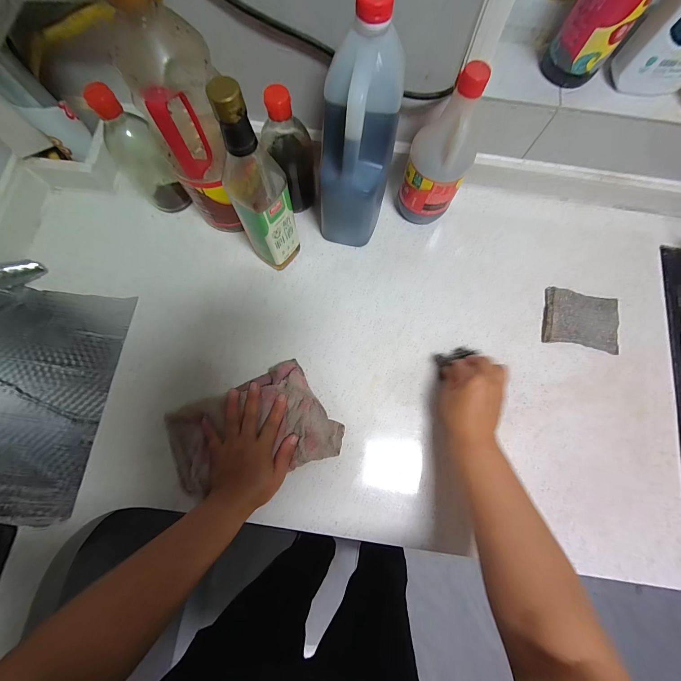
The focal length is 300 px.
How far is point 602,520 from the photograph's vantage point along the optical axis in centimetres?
43.2

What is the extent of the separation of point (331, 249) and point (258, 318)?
0.554ft

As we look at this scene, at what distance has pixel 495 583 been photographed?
0.286 metres

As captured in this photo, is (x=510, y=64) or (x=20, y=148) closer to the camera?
(x=510, y=64)

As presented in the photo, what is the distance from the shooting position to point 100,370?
18.00 inches

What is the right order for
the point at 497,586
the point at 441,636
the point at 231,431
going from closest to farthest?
1. the point at 497,586
2. the point at 231,431
3. the point at 441,636

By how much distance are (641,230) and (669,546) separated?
0.516 metres

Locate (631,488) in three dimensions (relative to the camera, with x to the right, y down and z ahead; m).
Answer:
(0.432, 0.220, 0.443)

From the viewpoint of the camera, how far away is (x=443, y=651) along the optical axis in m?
0.965

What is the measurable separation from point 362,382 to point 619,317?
43.9cm

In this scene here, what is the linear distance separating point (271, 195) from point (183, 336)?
0.261m

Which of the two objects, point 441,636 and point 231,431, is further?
point 441,636

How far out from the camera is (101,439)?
43.2cm

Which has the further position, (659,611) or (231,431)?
(659,611)

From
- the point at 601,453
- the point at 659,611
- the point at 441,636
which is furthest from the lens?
the point at 659,611

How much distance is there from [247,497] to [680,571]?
1.993ft

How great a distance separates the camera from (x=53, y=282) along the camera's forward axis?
0.490m

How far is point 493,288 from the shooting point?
504 millimetres

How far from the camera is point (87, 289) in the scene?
48.9cm

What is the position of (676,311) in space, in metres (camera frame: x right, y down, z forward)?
(0.572, -0.050, 0.508)

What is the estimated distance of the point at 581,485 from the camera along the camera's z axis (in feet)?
1.445

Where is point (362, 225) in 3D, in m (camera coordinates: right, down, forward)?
(0.032, -0.170, 0.442)

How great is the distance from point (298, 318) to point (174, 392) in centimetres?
21.3
